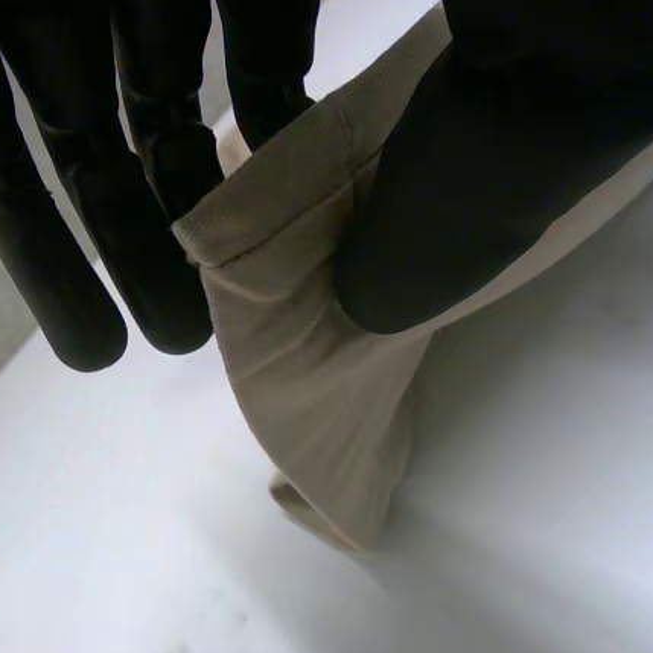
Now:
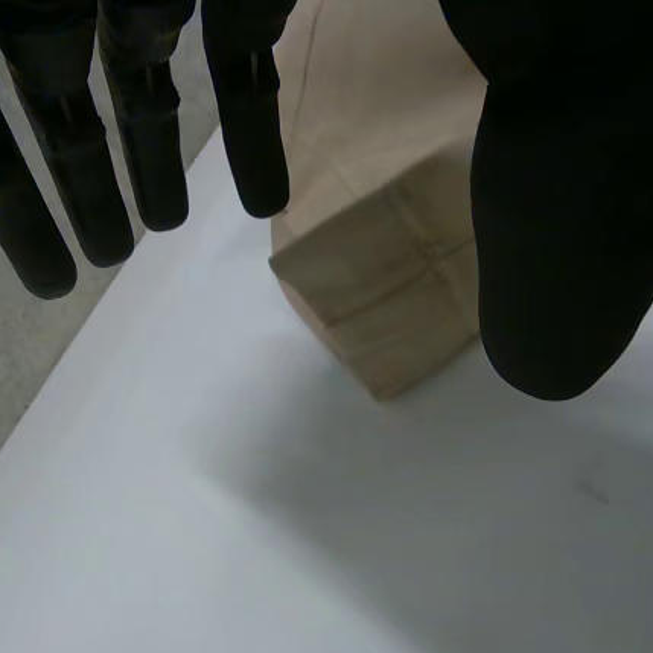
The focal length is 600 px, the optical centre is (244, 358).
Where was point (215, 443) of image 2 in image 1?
[155, 385]
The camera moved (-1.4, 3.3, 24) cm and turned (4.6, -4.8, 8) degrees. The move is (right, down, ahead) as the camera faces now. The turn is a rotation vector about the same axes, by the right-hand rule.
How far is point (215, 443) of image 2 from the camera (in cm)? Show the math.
In image 1: (155, 385)
Lens distortion: small
Corrected for the turn = (155, 385) rotated by (-4.6, 4.8, -8) degrees = (213, 442)
Shift in x = 213 - 215 = -2 px, too small to triangulate
Depth by eye ~ 31.1 cm
